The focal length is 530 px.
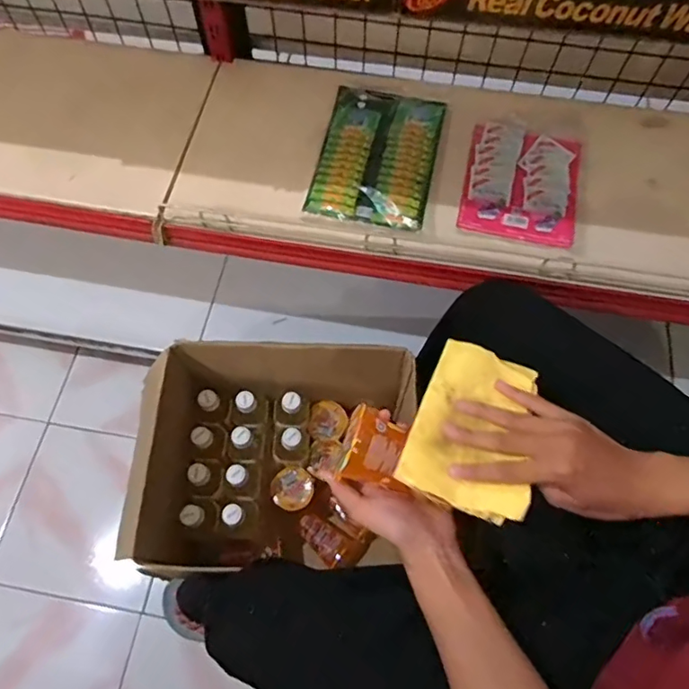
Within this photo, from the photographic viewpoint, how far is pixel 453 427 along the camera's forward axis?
459 mm

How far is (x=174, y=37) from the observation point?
0.920 m

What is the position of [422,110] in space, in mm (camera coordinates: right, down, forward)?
(123, -369, 834)

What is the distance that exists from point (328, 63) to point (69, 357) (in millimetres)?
786

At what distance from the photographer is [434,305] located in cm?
102.5

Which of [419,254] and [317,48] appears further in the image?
[317,48]

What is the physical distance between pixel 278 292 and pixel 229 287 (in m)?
0.094

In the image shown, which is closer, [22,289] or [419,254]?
[419,254]

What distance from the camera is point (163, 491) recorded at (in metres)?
0.782

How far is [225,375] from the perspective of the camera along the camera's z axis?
33.96 inches

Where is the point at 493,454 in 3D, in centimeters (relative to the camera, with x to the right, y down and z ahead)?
(12.4, 9.1, 44.5)

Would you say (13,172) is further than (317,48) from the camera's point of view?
No

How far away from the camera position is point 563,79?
88.1 cm

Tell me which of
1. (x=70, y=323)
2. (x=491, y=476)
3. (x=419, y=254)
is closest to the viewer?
(x=491, y=476)

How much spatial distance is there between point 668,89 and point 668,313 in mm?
395

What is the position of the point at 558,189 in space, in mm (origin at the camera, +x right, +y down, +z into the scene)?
(311, -226, 776)

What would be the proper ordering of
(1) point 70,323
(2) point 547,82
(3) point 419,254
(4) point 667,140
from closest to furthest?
1. (3) point 419,254
2. (4) point 667,140
3. (2) point 547,82
4. (1) point 70,323

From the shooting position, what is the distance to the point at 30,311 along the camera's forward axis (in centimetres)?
103.1

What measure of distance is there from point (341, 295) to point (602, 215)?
19.01 inches

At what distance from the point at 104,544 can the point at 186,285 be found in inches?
20.49

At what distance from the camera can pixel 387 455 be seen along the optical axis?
450 millimetres

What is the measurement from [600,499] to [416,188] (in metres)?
0.504

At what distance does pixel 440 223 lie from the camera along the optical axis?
0.757m
